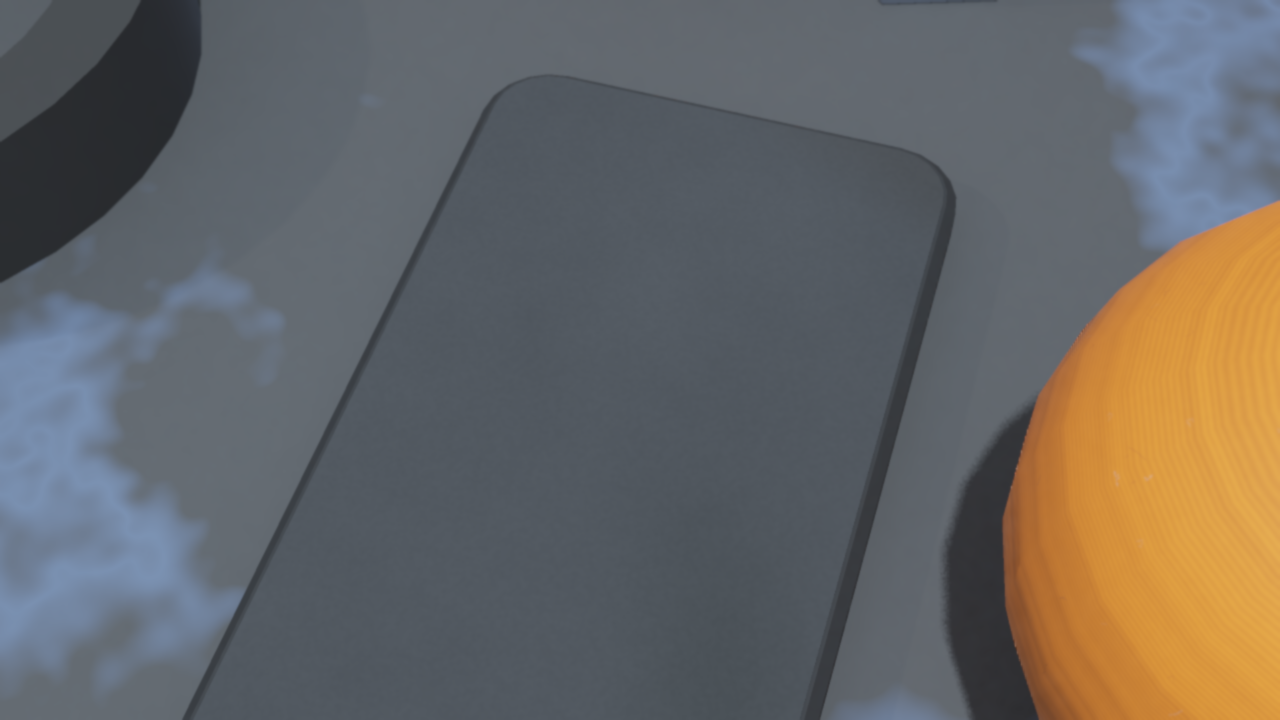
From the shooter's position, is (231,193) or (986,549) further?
(231,193)

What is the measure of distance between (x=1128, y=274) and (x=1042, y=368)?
21 millimetres

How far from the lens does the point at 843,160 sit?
0.794ft

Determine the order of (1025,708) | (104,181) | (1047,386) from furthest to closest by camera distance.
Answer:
(104,181)
(1025,708)
(1047,386)

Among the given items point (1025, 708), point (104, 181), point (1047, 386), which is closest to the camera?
point (1047, 386)

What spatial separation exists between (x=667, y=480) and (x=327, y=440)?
0.04 meters

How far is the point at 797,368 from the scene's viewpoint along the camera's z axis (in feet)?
0.73

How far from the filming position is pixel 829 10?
27.1 cm

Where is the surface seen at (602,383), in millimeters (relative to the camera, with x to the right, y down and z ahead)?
(-5, 3, 221)

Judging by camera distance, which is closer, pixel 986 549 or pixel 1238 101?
pixel 986 549

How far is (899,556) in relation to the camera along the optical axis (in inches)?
8.46

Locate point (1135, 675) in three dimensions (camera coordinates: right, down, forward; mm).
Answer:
(45, 28, 152)

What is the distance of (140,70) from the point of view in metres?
0.24

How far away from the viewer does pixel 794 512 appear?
210 millimetres

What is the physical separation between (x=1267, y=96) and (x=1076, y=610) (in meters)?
0.13

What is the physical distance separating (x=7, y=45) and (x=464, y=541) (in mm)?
125

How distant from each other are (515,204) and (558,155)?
1.1 centimetres

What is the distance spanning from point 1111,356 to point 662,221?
0.09 metres

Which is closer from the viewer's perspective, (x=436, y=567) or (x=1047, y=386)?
(x=1047, y=386)

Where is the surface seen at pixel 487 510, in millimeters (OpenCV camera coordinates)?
(-19, 19, 211)

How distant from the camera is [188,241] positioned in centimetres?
24.7

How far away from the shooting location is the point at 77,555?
0.715 feet

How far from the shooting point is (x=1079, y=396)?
6.50 inches
